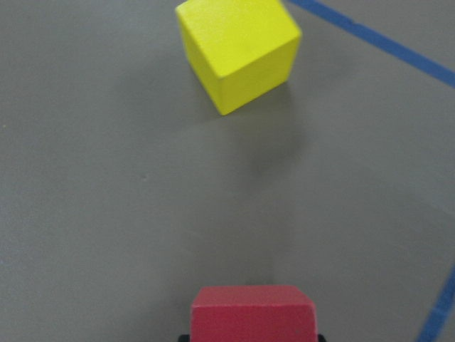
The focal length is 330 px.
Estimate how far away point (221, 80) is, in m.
0.167
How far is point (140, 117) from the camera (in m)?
0.209
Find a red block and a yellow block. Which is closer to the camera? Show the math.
Red block: pixel (269, 313), depth ≈ 13.2 cm
Yellow block: pixel (240, 43), depth ≈ 16.6 cm
Depths: 13.2 < 16.6
Answer: red block
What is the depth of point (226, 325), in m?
0.132
